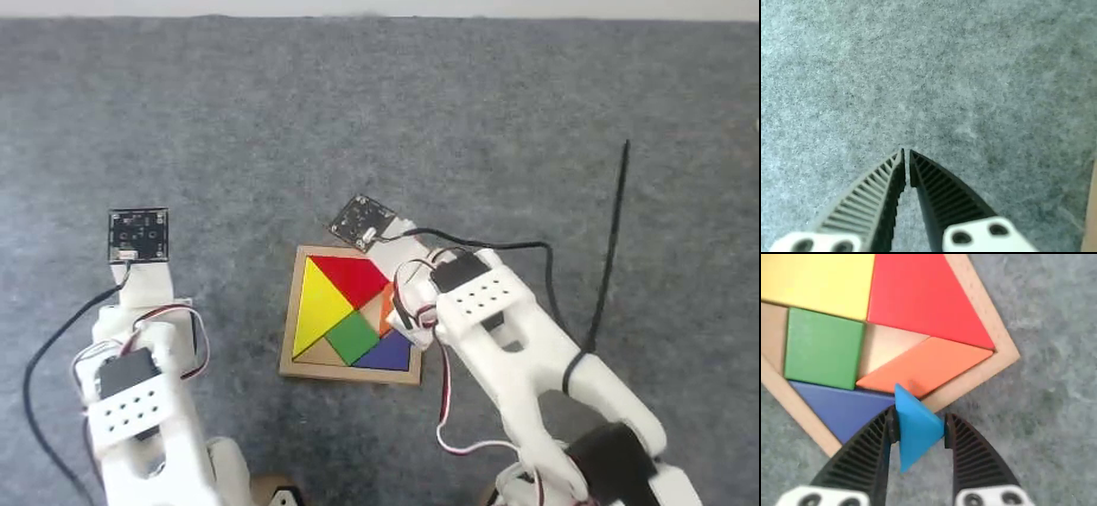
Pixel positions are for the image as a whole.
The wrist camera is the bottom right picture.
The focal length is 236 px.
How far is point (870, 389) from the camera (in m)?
0.130
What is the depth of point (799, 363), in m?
0.119
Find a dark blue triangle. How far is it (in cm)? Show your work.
Position in the image: (839, 406)
Edge pixels: (836, 436), (841, 389)
Size in the image = √((841 − 836)² + (436 − 389)²) = 47 px
Actual size ≈ 2.7 cm
Distance from the camera = focal length × actual size / size in the image = 236 × 2.7 / 47 = 13.6 cm
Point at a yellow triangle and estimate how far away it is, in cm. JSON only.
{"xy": [819, 279], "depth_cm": 11.1}
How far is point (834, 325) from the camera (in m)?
0.116
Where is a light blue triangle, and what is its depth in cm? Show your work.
Position in the image: (915, 427)
Edge pixels: (899, 428), (943, 424)
Size in the image = √((943 − 899)² + (428 − 424)²) = 44 px
Actual size ≈ 2.3 cm
Distance from the camera = focal length × actual size / size in the image = 236 × 2.3 / 44 = 12.3 cm
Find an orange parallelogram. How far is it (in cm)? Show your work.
Position in the image: (929, 367)
Edge pixels: (912, 346), (936, 388)
Size in the image = √((936 − 912)² + (388 − 346)²) = 48 px
Actual size ≈ 2.6 cm
Distance from the camera = focal length × actual size / size in the image = 236 × 2.6 / 48 = 12.8 cm
